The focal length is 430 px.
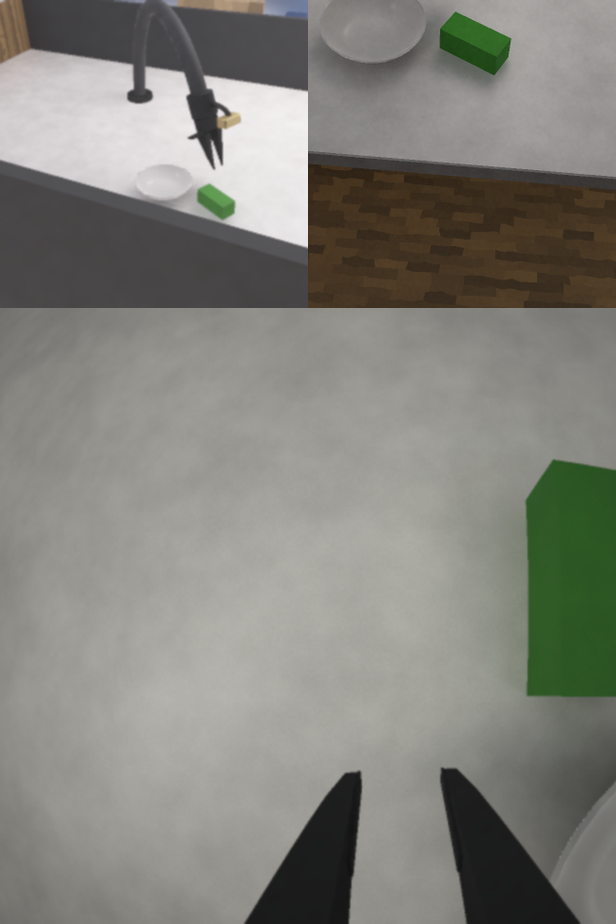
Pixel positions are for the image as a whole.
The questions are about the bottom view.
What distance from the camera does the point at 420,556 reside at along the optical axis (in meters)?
0.172

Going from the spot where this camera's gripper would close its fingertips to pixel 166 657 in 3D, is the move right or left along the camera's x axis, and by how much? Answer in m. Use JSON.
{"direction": "left", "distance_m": 0.089}

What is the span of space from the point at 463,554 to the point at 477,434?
0.203ft

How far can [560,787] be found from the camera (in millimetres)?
144

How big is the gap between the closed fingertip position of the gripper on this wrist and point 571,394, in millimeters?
203

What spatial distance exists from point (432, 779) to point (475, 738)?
24mm

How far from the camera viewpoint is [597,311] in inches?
7.01

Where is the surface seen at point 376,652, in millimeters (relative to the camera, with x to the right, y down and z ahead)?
(27, 15, 168)

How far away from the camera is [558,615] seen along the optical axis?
12.4 cm

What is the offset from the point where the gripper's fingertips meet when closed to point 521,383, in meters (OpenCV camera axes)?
(0.078, -0.168, 0.062)

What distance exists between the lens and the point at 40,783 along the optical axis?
0.625 ft

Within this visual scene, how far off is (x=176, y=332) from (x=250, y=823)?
27.8 centimetres

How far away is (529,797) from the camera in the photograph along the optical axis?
146 mm

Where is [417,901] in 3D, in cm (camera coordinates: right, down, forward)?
(4.0, 11.9, 14.7)

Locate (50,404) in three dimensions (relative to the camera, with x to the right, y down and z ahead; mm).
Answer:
(-184, -140, 238)

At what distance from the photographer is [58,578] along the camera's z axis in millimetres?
207

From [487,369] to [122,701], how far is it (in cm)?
24.2

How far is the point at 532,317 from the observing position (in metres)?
0.184

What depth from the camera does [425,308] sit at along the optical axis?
0.645ft

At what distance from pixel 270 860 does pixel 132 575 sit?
142mm

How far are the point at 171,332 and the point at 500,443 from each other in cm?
21.5
